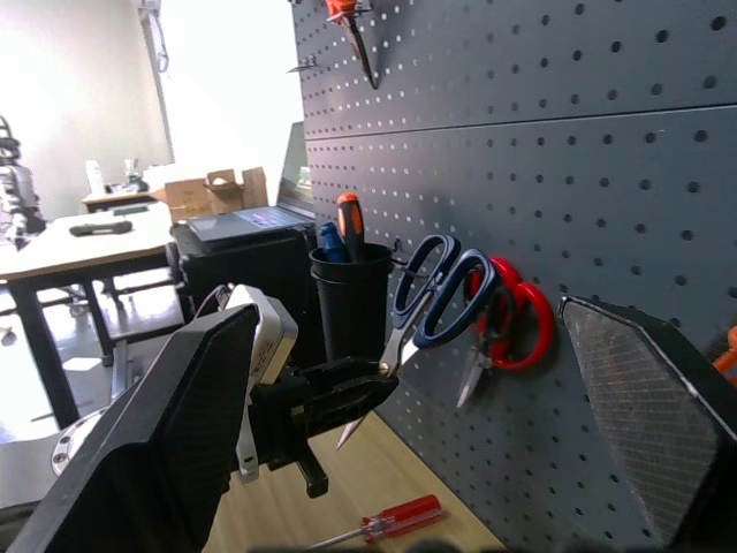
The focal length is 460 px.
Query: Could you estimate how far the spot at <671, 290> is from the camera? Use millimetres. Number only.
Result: 234
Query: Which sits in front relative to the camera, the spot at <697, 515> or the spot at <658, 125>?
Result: spot at <697, 515>
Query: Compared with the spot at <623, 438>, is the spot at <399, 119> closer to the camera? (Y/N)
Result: N.
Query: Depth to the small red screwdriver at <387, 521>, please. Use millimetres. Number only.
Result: 456
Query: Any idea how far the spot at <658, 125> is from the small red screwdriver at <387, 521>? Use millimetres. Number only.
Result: 417
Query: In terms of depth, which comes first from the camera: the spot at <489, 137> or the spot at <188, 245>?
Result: spot at <489, 137>
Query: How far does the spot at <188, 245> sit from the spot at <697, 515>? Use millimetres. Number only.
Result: 945
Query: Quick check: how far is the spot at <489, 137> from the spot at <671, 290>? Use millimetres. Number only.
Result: 156
